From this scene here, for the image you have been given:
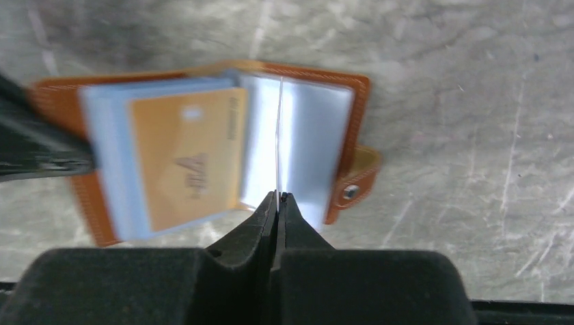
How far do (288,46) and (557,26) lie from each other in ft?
0.464

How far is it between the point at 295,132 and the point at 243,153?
0.107 feet

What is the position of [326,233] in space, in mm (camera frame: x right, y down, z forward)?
(29, 51, 214)

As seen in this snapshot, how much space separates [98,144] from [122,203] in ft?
0.109

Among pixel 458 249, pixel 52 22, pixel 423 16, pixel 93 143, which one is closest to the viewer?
pixel 93 143

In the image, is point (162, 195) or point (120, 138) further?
point (162, 195)

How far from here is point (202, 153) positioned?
6.16 inches

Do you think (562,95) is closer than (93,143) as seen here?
No

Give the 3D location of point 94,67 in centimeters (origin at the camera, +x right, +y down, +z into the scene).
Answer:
(-12.1, -5.9, 18.6)

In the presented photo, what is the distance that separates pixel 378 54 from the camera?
0.543 ft

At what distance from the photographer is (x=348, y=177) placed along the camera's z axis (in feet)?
0.600

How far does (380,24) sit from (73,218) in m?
0.260

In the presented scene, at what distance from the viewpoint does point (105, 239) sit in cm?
15.9

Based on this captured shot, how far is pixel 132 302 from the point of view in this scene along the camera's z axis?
3.0 cm

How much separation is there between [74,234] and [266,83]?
0.205 m

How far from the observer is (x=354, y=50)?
0.166 m

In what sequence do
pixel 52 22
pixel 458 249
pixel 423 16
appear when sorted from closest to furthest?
pixel 423 16 < pixel 52 22 < pixel 458 249

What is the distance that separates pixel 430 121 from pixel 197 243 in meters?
0.186

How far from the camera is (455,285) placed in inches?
1.21

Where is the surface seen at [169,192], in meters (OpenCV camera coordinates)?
(-0.062, 0.016, 0.159)

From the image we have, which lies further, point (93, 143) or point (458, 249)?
point (458, 249)

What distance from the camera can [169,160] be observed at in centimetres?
14.8

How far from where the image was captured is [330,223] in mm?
201
